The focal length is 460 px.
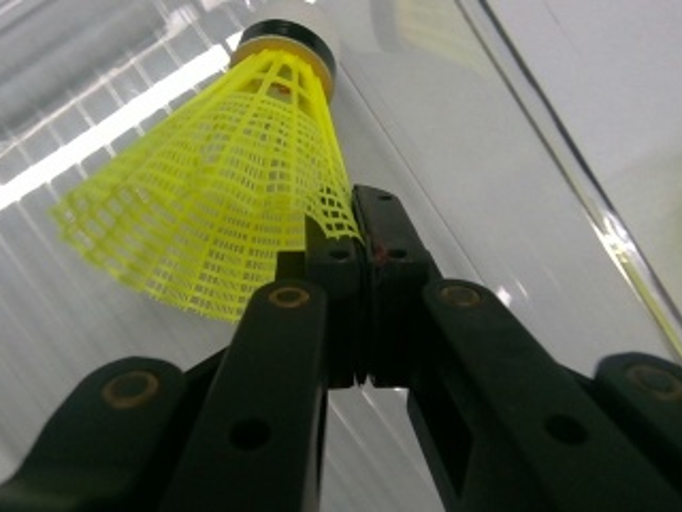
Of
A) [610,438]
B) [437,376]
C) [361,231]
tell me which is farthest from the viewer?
[361,231]

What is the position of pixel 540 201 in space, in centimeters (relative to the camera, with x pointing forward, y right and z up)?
(15.0, 6.3, 1.7)

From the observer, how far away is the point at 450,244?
0.147 meters

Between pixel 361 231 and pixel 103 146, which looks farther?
pixel 103 146

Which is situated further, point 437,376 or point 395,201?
point 395,201

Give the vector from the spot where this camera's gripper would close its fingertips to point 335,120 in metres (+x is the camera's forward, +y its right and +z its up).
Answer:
(0.033, -0.002, 0.037)

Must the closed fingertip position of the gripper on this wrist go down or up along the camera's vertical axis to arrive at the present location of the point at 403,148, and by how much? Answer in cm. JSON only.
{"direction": "up", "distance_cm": 2.9}

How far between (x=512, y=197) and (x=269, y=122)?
0.086 metres

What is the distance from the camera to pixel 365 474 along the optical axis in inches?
5.84

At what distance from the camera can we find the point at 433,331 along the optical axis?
74mm

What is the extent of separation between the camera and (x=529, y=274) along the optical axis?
15.1 centimetres

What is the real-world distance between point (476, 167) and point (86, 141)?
119mm

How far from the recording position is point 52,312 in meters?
0.135

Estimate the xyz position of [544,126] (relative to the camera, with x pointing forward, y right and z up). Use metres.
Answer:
(0.148, 0.064, 0.041)

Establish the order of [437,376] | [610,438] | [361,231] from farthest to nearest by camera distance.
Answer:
[361,231] → [437,376] → [610,438]

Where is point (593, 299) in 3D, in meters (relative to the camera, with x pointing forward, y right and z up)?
(0.154, 0.082, -0.014)

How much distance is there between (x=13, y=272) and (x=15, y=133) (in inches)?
1.61

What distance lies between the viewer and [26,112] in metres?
0.131

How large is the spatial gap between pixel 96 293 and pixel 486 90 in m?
0.135

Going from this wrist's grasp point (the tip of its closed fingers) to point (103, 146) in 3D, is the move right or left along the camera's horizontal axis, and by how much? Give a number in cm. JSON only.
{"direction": "left", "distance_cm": 7.1}

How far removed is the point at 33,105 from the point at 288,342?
0.119 metres

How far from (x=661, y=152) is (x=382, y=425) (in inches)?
4.98

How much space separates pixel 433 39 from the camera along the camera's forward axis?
0.468 ft

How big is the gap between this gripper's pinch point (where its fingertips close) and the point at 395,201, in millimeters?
15

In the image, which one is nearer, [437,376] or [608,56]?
[437,376]

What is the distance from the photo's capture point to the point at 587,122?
15.0 cm

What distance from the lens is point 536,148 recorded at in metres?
0.148
